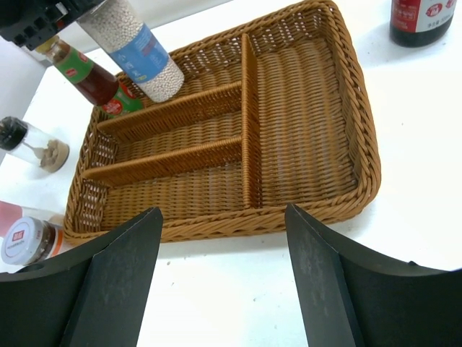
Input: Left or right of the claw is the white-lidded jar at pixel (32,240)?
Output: left
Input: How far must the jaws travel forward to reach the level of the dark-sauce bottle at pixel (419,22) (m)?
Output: 0.250
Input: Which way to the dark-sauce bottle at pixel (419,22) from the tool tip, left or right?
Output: right
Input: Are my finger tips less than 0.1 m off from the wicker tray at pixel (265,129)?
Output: Nope
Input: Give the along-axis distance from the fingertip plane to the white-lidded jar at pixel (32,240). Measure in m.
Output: 0.085
